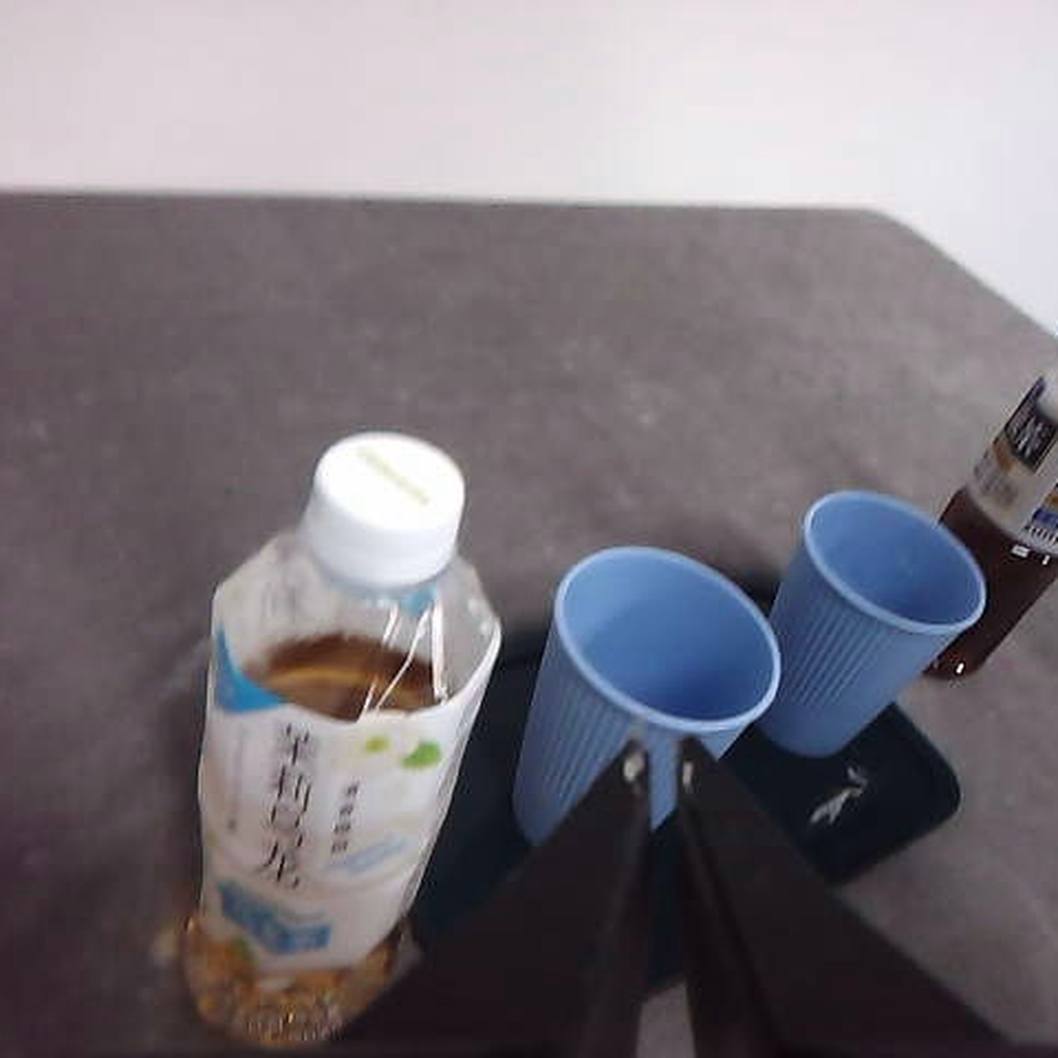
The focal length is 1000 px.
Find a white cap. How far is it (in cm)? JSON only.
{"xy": [380, 519], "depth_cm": 20.2}
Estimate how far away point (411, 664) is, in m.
0.217
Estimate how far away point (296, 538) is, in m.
0.223
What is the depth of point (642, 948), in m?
0.107
